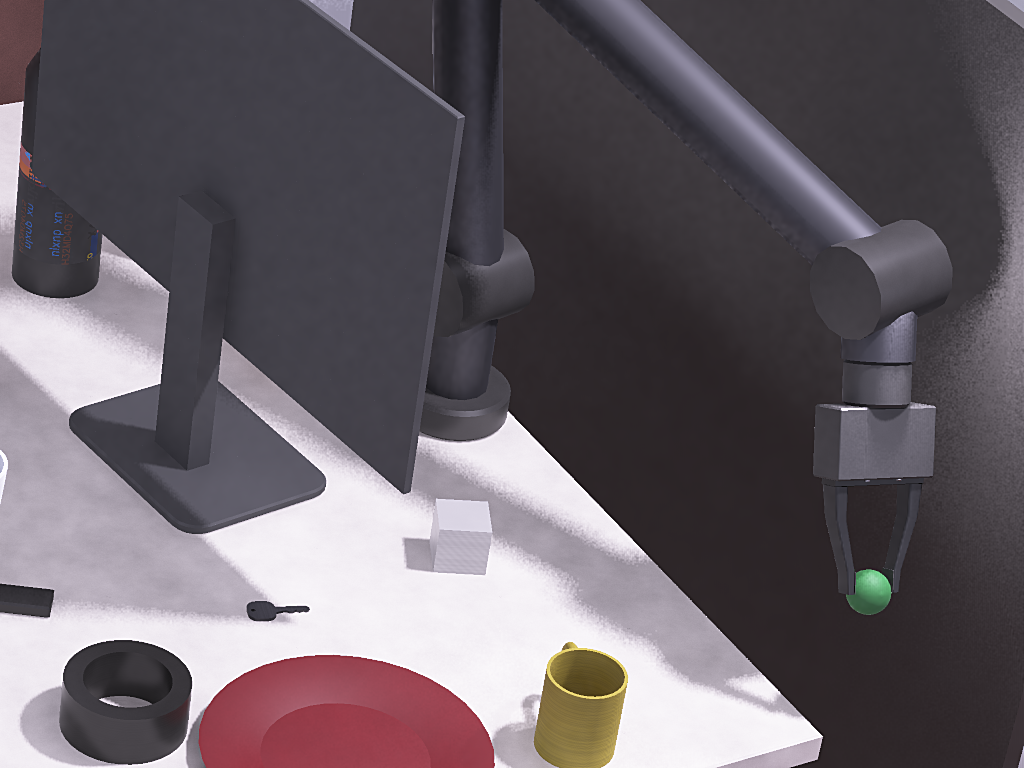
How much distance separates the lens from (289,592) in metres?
3.257

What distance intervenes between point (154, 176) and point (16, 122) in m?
0.605

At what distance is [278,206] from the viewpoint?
10.464 feet

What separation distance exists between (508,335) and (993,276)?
876mm

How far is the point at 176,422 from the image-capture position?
3.371m

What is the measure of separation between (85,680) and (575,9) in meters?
0.740

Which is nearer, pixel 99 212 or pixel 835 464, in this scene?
pixel 835 464

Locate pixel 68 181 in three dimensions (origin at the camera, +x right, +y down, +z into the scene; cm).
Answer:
(-42.8, -19.5, 347.1)

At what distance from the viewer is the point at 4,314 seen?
3580 millimetres

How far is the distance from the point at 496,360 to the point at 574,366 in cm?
16.5

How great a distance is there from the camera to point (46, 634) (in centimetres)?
315.7

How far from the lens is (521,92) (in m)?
3.857

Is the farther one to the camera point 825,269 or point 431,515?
point 431,515

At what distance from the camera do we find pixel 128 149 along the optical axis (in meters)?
3.368

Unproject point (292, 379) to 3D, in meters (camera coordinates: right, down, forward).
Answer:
(-0.198, -0.004, 3.243)

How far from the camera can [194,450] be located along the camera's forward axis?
337.0 centimetres

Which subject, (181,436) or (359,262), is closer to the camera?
(359,262)

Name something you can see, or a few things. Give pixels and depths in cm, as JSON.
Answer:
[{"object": "cube", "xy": [460, 537], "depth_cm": 329.3}, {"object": "key", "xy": [270, 610], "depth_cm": 322.5}]
